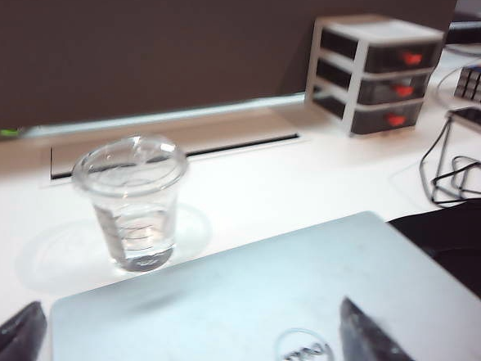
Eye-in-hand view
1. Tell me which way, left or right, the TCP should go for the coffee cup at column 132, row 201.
Left.
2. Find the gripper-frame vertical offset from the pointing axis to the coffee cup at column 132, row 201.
85 millimetres down.
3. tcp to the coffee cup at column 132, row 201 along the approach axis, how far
174 millimetres.
